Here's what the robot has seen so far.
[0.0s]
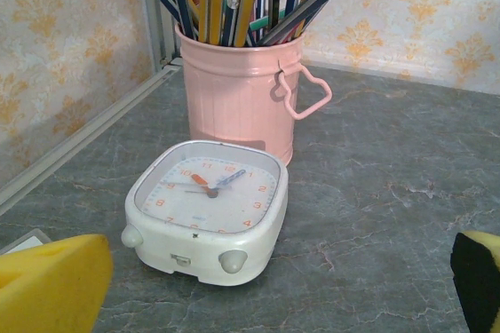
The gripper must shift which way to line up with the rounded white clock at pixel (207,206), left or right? left
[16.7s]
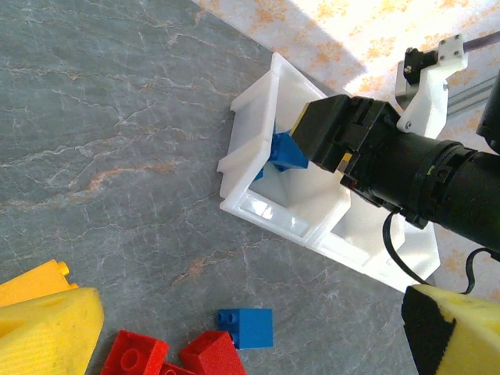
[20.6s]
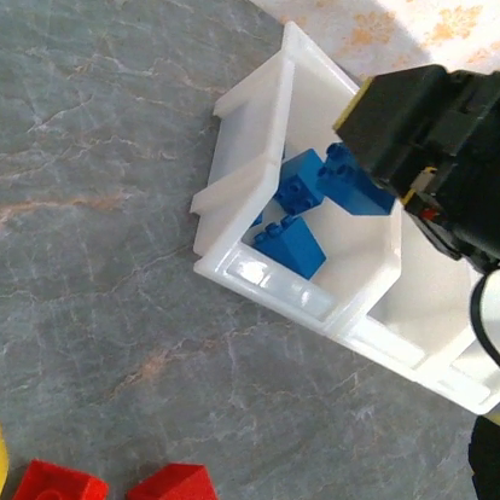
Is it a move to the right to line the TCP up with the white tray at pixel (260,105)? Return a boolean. true
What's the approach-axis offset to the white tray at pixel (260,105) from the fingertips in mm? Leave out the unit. 262
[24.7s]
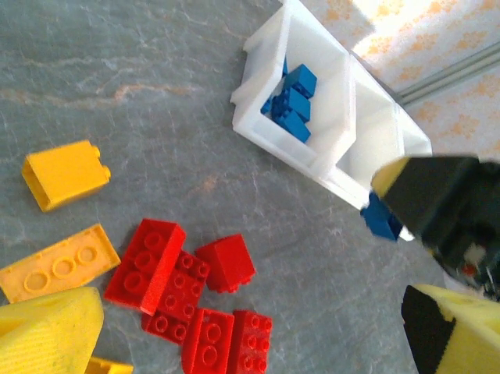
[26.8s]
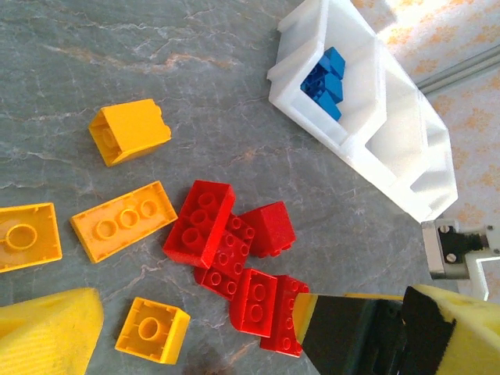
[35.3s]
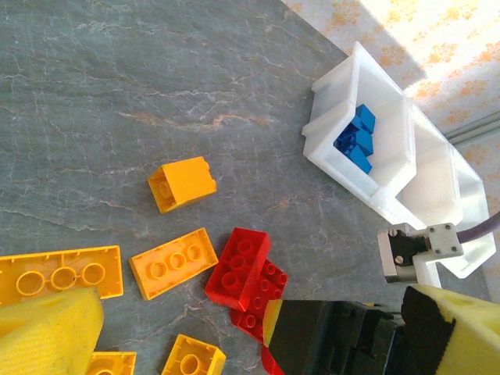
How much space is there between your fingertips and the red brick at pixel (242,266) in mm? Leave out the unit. 157
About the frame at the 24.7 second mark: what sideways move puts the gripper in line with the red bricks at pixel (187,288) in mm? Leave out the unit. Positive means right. -48
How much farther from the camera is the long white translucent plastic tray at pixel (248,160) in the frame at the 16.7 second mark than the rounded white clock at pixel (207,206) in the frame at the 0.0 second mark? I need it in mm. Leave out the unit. 77
